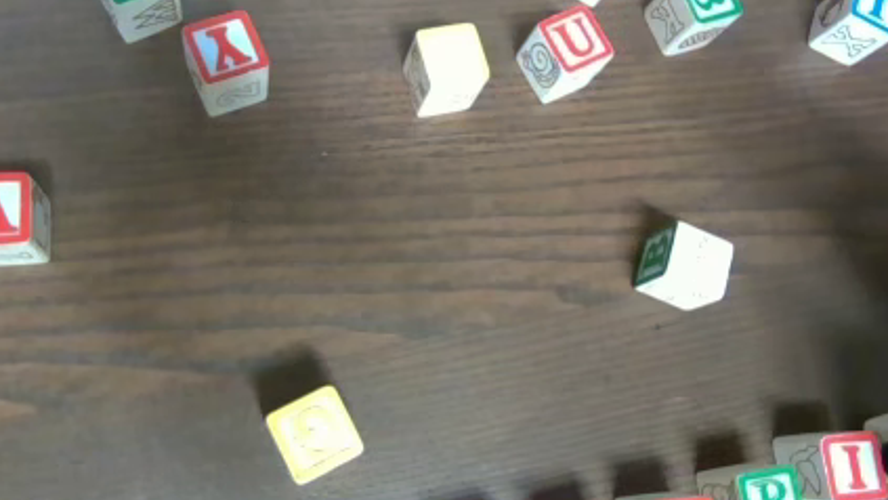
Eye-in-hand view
In this photo, with respect to the pale cube located at (685,255), does the yellow-faced cube located at (315,438) appear left or right?
left
Tell me whether the pale cube located at (685,255) needs to go down or up in the image to reach the yellow-faced cube located at (315,438).
down
Is the yellow-faced cube located at (315,438) wider than what fits between fingers that open to 70 mm?
No
Is the pale cube located at (685,255) too wide for the fingers, given they open to 75 mm?
No
